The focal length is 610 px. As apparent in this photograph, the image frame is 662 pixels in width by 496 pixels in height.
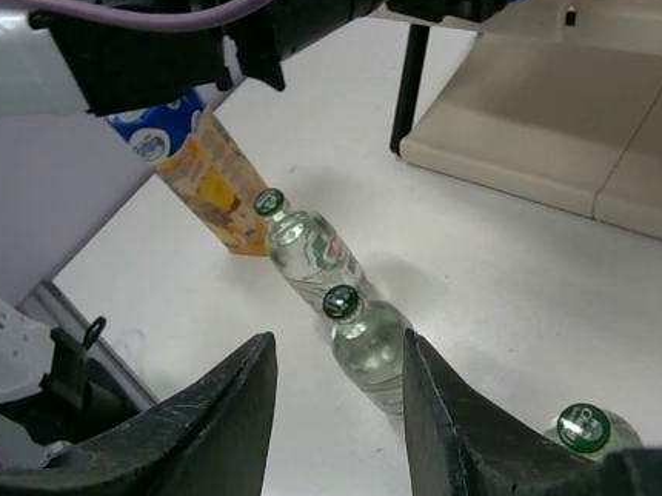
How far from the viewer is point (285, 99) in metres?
0.871

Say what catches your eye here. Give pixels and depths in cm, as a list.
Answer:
- yellow carton (216, 188): 62.9 cm

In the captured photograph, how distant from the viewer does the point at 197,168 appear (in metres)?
0.604

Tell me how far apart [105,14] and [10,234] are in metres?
0.624

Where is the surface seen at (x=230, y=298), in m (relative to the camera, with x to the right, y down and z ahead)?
(-0.115, 0.058, 0.701)

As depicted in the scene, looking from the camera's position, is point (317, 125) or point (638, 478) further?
point (317, 125)

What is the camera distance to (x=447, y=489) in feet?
0.213

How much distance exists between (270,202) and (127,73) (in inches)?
8.37

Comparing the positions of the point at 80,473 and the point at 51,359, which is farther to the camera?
the point at 51,359

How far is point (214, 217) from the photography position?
65.8cm

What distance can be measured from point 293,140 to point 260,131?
0.215 ft

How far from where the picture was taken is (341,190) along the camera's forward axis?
724 mm

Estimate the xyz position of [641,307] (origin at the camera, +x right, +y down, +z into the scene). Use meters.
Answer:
(0.263, 0.050, 0.498)

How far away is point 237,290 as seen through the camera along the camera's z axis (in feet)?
2.306

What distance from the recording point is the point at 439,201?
652mm

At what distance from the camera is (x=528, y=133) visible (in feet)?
2.035

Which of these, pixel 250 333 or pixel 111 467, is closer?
pixel 111 467

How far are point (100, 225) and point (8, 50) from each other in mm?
624
